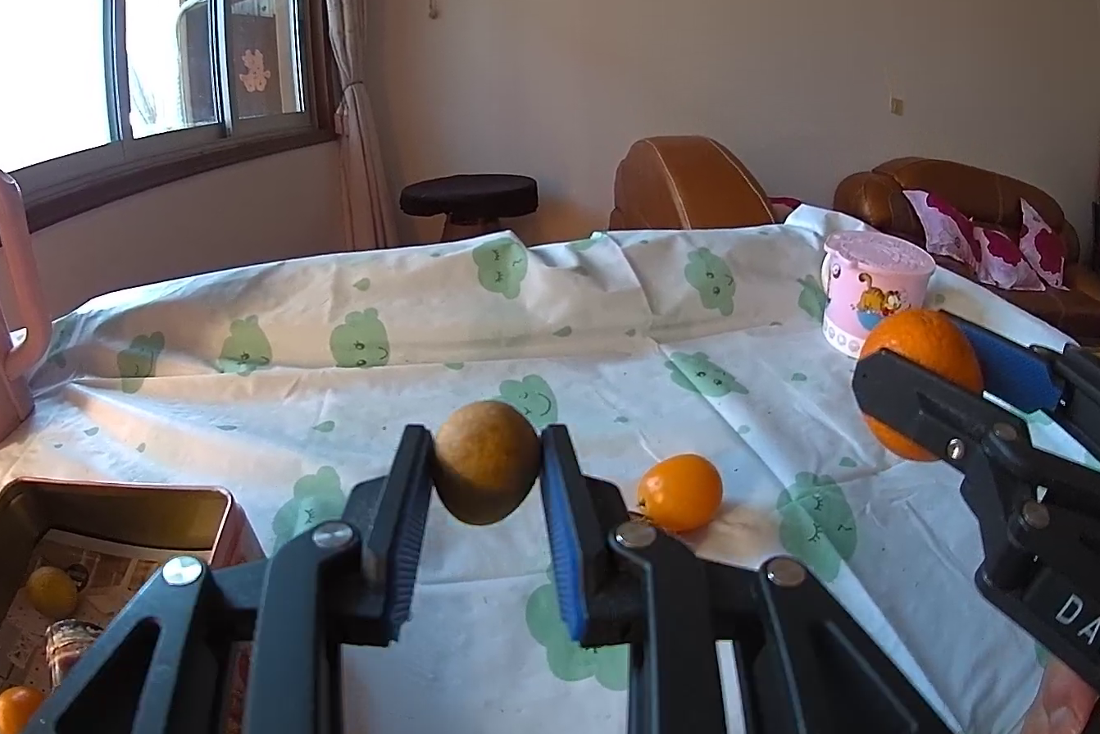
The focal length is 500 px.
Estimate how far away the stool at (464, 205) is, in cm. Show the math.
Actual size ≈ 54.4 cm
Opposite edges: (408, 214), (537, 195)
Apparent size = √((537 − 408)² + (214 − 195)²) = 130 px
Distance = focal length × actual size / apparent size = 500 × 54.4 / 130 = 209.2 cm
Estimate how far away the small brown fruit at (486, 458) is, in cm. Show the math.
Actual size ≈ 2.8 cm
Opposite edges: (482, 524), (490, 401)
Apparent size = √((490 − 482)² + (524 − 401)²) = 123 px
Distance = focal length × actual size / apparent size = 500 × 2.8 / 123 = 11.4 cm
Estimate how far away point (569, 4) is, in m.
2.062
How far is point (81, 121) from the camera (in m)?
0.972
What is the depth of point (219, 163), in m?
1.457
